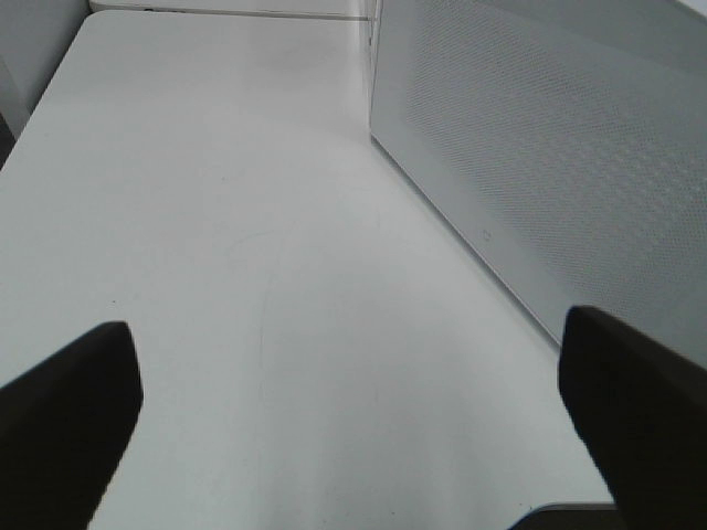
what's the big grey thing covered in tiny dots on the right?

a perforated panel

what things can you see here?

a white tabletop, a dotted grey panel, two dark gripper fingers

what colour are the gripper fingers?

black

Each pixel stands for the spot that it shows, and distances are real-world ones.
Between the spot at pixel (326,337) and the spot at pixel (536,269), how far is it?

Estimated: 15.9 centimeters.

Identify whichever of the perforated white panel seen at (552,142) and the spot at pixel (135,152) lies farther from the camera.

The spot at pixel (135,152) is the farther one.

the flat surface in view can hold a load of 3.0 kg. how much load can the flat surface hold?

it can hold 3.0 kg.

